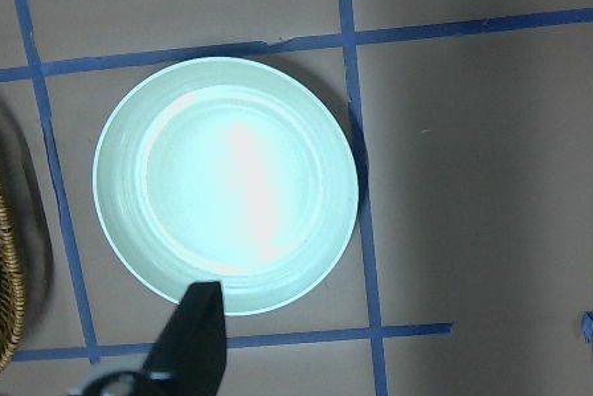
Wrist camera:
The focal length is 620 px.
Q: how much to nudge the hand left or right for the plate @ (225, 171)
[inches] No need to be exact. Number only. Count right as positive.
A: -5
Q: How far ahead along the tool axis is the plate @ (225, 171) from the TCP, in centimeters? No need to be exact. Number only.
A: 30
